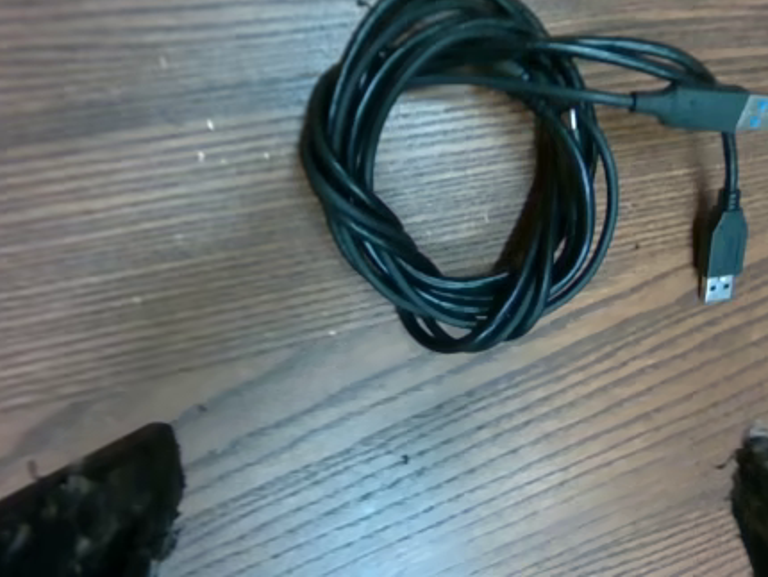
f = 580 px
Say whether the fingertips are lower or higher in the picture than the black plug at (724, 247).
lower

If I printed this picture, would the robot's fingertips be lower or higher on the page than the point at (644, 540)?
higher

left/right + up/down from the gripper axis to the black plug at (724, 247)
0.104 m right; 0.027 m down

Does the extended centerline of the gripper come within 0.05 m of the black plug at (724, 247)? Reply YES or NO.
NO

